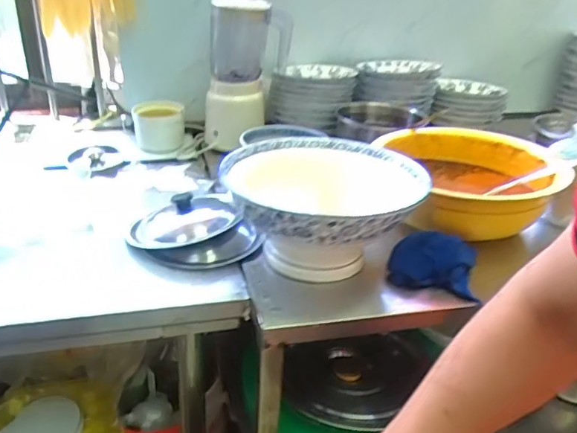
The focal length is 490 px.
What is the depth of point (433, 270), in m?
0.676
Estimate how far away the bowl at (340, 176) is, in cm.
73.1
